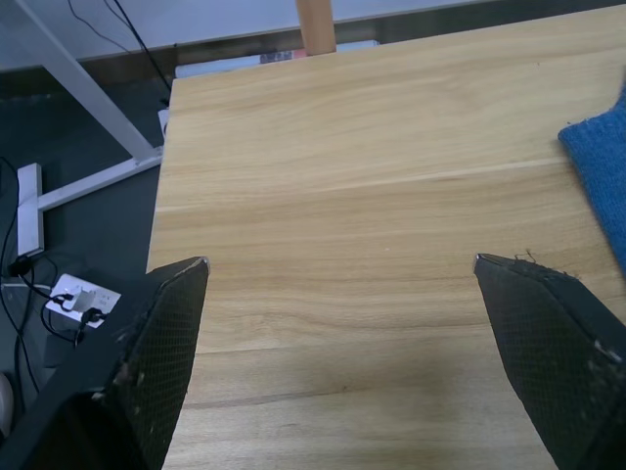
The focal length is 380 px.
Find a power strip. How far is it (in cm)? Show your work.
Location: (83, 297)
Edge pixels: (76, 320), (90, 282)
Size in the image = √((90 − 76)² + (320 − 282)²) = 40 px
Actual size ≈ 9.1 cm
Distance = focal length × actual size / size in the image = 380 × 9.1 / 40 = 86.5 cm
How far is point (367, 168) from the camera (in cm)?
20.6
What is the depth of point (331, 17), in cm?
23.8
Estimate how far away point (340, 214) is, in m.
0.196
